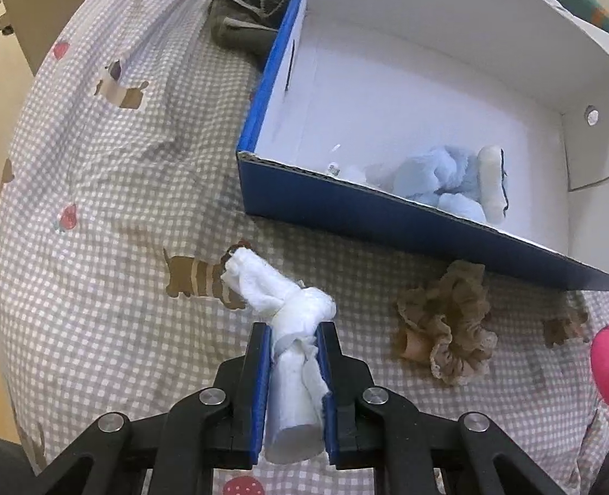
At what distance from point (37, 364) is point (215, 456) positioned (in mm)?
171

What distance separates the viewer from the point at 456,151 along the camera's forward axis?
0.24 meters

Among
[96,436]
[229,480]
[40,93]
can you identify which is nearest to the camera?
[96,436]

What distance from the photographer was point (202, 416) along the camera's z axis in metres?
0.07

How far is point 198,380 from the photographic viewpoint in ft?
0.58

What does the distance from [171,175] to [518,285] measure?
30.7cm

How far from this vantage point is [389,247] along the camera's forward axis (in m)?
0.24

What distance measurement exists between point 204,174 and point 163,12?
218 millimetres

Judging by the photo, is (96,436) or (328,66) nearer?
(96,436)

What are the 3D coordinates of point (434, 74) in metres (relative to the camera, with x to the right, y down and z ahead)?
(0.131, -0.171, 0.282)

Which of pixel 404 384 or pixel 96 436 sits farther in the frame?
pixel 404 384

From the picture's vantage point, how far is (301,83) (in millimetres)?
264

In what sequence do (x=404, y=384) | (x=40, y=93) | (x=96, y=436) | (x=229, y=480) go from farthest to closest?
(x=40, y=93) → (x=404, y=384) → (x=229, y=480) → (x=96, y=436)

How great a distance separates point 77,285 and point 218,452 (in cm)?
18.1

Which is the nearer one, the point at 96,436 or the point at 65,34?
the point at 96,436

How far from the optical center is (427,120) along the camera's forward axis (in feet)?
0.89

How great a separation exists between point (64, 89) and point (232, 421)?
0.31 metres

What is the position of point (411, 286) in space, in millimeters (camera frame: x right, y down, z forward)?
(79, 28, 235)

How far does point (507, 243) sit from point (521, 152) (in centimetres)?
20.3

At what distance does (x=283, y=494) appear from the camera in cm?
14.4

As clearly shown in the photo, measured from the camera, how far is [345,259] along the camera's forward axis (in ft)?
0.76

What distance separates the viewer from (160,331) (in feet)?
0.62

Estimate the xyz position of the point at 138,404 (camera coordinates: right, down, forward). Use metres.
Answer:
(-0.091, 0.087, 0.154)
